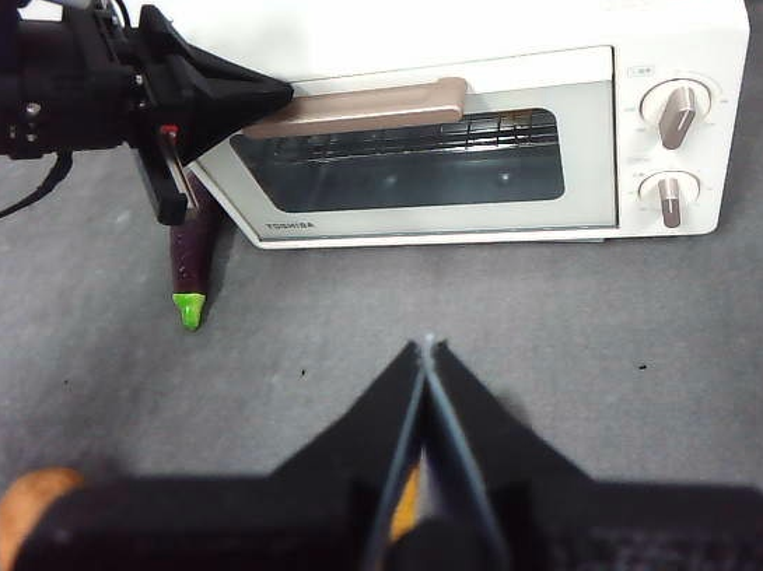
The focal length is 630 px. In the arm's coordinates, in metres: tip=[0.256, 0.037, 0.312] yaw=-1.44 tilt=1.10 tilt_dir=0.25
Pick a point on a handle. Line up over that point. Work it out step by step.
Handle: pixel (424, 102)
Where the gripper would land: below the image
Offset right in the image ~ -0.025 m
Offset up in the image ~ 0.212 m
Image right, in the arm's axes = (cos(yaw), sin(yaw)) = (cos(-1.44), sin(-1.44)) = (0.130, -0.991)
Image up, in the arm's axes = (-sin(yaw), cos(yaw)) = (0.991, 0.130)
Move = offset right * image right + offset up * image up = -0.025 * (0.130, -0.991) + 0.212 * (0.991, 0.130) = (0.207, 0.052) m
New position = tip + move = (0.256, 0.037) + (0.207, 0.052) = (0.463, 0.089) m
Length of the move = sqrt(0.207**2 + 0.052**2) = 0.213 m
Lined up before moving (within 0.02 m)? 0.213 >= 0.02, so no
